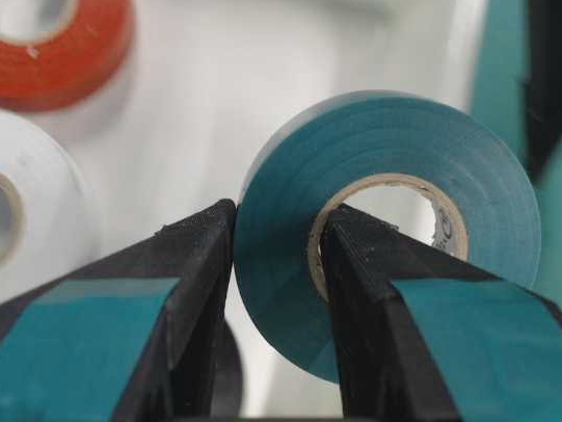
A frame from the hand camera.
the teal roll at pixel column 392, row 139 depth from viewpoint (centimetres): 13.1
the surface at column 382, row 172 depth from viewpoint (centimetres): 13.3
the surface at column 234, row 369 depth from viewpoint (centimetres): 21.0
the surface at column 423, row 38 depth from viewpoint (centimetres): 23.8
the surface at column 293, row 278 depth from viewpoint (centimetres): 13.8
the surface at column 248, row 46 depth from viewpoint (centimetres): 25.0
